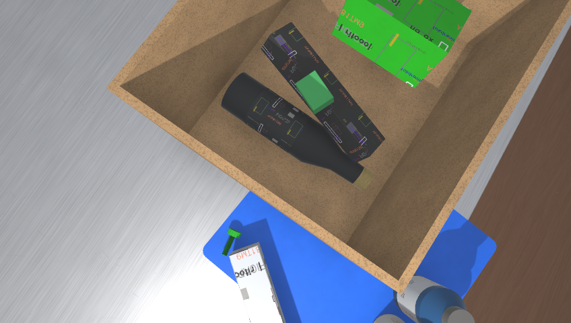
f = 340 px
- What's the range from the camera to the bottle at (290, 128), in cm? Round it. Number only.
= 45
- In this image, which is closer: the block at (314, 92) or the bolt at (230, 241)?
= block
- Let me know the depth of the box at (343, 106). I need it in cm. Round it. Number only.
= 44
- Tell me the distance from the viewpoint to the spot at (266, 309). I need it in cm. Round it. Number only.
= 43
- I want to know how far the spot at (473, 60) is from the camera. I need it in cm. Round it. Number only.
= 49
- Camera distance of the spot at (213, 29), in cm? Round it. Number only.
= 37
